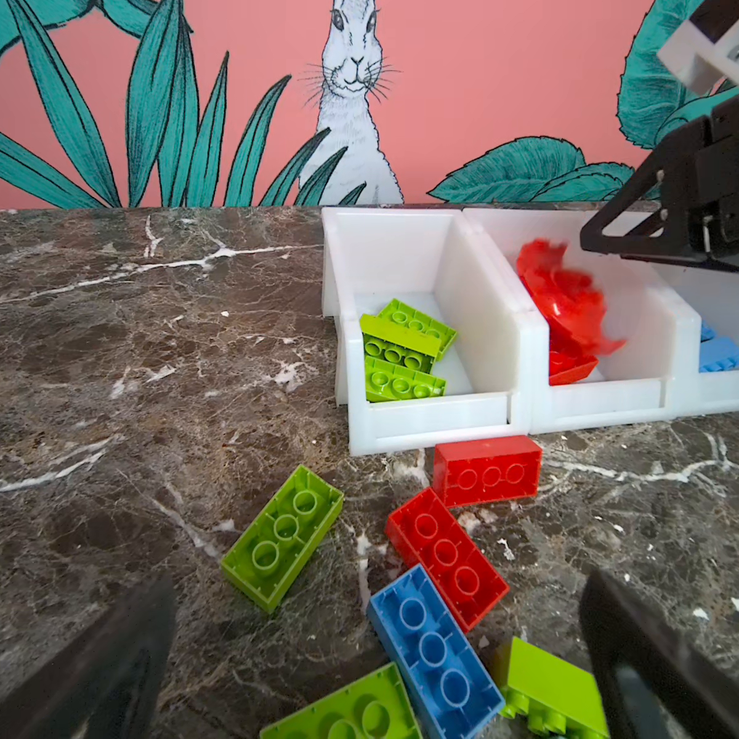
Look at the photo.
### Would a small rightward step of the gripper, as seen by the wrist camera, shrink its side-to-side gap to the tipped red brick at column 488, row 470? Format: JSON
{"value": "yes"}

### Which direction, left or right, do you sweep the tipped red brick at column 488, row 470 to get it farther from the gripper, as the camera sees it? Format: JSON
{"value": "right"}

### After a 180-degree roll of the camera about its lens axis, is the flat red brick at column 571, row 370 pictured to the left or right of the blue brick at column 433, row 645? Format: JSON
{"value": "left"}

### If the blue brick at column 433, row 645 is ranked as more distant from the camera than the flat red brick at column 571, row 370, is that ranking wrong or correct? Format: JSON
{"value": "wrong"}

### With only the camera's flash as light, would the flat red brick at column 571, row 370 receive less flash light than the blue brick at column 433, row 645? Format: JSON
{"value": "yes"}

